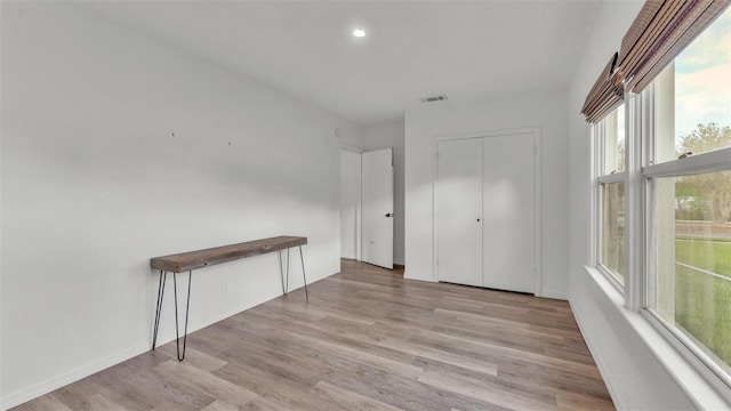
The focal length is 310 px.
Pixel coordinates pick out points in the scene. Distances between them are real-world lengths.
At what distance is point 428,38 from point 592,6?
1.09 m

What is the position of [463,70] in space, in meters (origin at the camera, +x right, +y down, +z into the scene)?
(0.99, -1.38, 3.12)

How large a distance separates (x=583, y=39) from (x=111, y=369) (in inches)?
173

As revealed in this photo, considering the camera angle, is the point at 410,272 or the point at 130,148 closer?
the point at 130,148

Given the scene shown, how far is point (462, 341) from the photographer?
2553 millimetres

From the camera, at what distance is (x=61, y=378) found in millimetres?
1993

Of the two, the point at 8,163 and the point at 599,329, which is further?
the point at 599,329

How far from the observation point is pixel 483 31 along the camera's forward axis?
7.80ft

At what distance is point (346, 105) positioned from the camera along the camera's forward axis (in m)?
4.35

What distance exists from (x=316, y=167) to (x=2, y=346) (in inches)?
129

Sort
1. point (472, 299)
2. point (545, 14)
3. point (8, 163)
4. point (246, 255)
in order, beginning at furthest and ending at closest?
point (472, 299) > point (246, 255) > point (545, 14) > point (8, 163)

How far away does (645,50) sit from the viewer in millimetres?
1206

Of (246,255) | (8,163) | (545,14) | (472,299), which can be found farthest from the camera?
(472,299)

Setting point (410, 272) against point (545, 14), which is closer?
point (545, 14)

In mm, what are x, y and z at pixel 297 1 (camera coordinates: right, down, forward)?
(-452, -1355, 2035)

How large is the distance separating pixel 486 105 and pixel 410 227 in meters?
1.94

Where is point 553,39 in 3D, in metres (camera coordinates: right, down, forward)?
(1.53, -1.35, 2.50)

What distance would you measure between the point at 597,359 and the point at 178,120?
379 cm

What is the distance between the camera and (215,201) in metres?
3.00

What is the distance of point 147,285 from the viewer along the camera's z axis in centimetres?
246

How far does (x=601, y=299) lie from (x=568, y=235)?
6.00 feet

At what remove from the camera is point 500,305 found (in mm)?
3404

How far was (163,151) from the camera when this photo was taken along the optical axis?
2.58m
